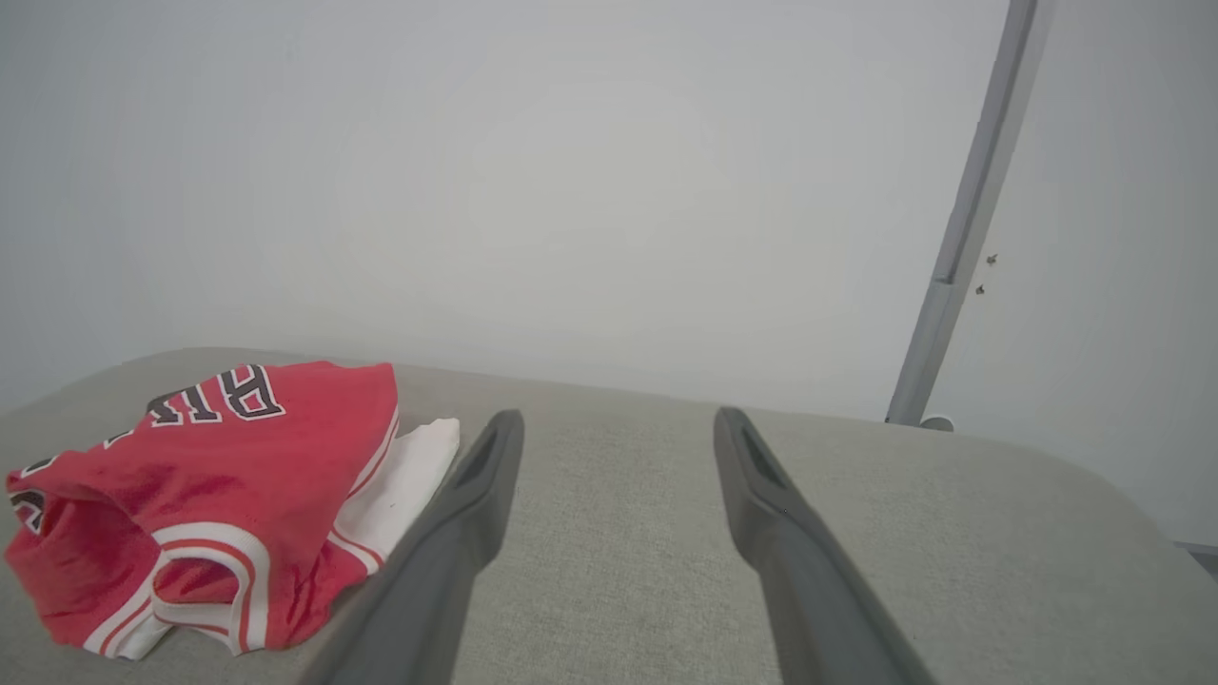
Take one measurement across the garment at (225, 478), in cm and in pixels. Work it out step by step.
True size ≈ 15.0 cm
Edges: (182, 391), (305, 637)
Size in pixels = sqrt((305 - 182)^2 + (637 - 391)^2) = 275 px
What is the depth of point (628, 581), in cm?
26.9
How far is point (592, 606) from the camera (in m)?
0.255
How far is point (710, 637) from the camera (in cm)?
23.9
